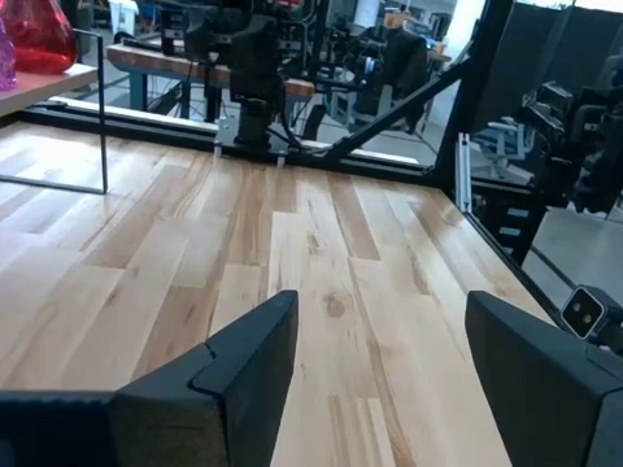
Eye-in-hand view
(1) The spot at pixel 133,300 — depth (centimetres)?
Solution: It's 37.0 cm away.
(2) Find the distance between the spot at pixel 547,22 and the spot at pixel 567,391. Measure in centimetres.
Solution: That's roughly 339.8 cm.
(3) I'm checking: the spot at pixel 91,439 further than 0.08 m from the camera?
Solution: no
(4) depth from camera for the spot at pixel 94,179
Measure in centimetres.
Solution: That's 57.0 cm.
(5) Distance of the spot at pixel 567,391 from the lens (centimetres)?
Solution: About 6.3 cm.
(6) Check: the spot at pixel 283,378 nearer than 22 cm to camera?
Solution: yes
